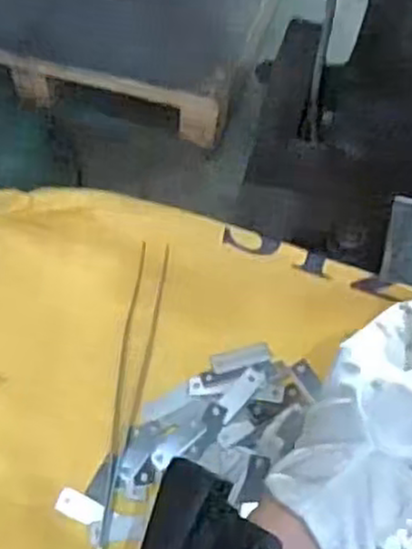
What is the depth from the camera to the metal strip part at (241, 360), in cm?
43.8
